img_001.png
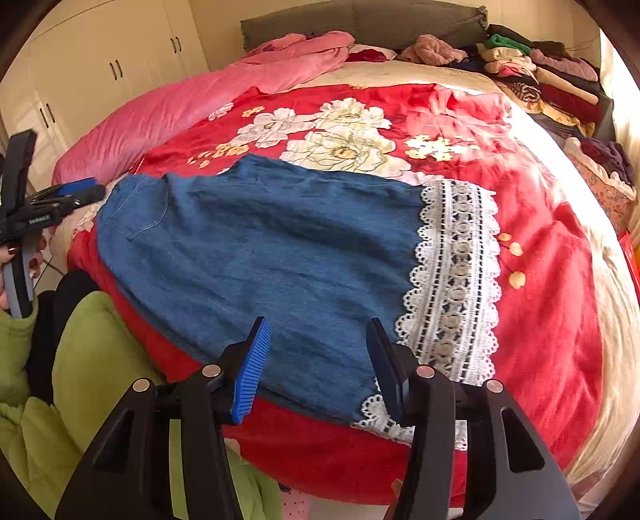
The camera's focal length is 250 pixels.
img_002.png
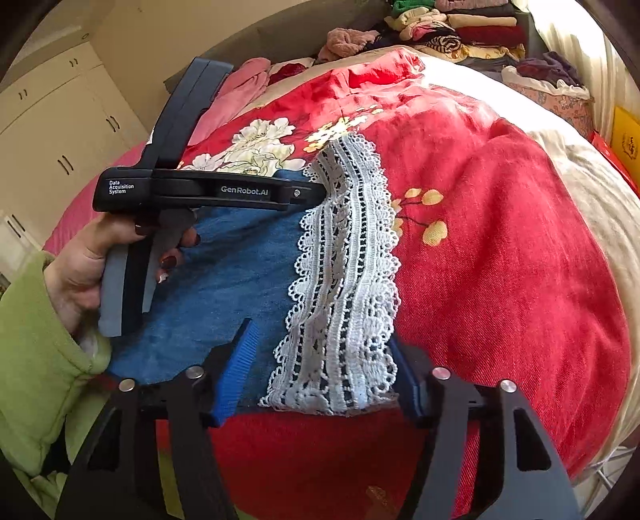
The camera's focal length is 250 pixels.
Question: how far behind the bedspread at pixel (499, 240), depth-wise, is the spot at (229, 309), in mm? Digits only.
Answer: 53

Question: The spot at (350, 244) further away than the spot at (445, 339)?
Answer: Yep

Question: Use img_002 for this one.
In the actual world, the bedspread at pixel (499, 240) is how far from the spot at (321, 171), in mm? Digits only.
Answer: 139

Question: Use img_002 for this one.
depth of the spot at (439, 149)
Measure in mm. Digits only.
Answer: 176

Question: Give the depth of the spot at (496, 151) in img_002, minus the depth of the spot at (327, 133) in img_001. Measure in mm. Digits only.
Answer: -201

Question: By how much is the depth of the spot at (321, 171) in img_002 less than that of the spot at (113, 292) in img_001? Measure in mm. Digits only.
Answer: 54

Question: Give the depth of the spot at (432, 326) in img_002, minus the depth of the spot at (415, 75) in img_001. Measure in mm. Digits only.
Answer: -676

